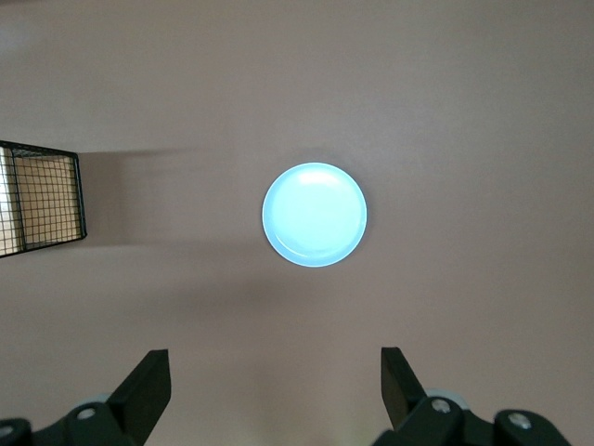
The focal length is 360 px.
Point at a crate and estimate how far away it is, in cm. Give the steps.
Location: (42, 208)
Edge pixels: (43, 148), (43, 247)
Size in pixels = 247 - 148 = 99 px
True size ≈ 15.7 cm
Depth = focal length × true size / size in pixels = 360 × 15.7 / 99 = 57.1 cm
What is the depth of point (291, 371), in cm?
68.5
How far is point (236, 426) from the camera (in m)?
0.702
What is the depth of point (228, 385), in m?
0.692
